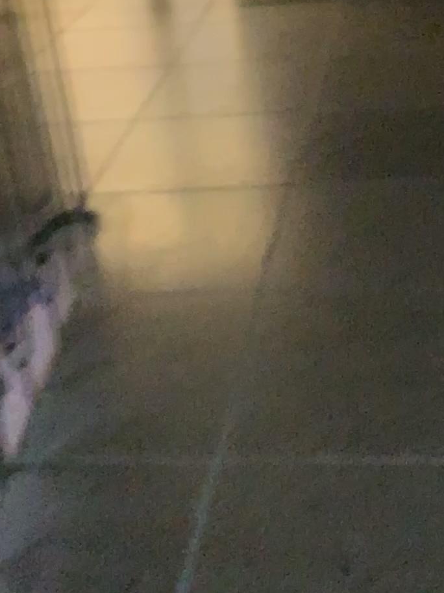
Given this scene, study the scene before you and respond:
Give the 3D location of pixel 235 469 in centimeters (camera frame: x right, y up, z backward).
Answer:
(3, -35, -215)

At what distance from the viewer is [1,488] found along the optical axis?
2.21 m

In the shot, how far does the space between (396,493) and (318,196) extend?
138 cm

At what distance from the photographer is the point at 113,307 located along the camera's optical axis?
2.80 m

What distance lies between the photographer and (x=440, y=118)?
144 inches

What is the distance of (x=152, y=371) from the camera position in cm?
251

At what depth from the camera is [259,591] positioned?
6.11 ft

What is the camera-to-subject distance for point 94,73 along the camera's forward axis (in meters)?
4.62

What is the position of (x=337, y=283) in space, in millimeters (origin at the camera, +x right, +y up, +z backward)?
(306, 34, -2751)

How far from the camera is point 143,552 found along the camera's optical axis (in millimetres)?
1987

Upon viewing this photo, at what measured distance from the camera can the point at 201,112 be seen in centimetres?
402

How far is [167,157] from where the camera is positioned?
3670 millimetres

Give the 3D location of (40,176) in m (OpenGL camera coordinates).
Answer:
(-0.54, 0.36, -3.15)
